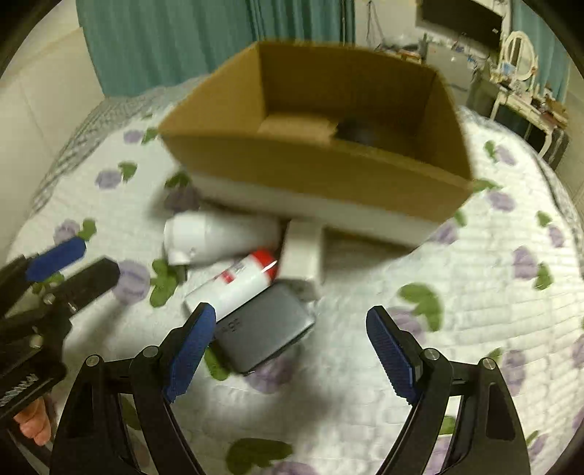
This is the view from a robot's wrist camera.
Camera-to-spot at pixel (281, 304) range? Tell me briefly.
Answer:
It's roughly 0.152 metres from the lens.
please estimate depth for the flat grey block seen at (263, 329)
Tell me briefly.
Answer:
Approximately 0.143 metres.
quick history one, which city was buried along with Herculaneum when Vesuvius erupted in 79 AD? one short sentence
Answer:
Pompeii was buried in that eruption.
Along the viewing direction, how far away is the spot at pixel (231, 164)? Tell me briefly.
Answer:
It's 0.139 metres away.
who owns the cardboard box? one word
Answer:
Unknown
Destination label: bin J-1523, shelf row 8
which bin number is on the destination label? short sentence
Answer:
The destination label says bin J-1523.
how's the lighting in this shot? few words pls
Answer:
Bright and fairly even
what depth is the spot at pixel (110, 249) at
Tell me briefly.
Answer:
About 0.183 metres from the camera.
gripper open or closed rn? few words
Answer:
Open, jaws apart
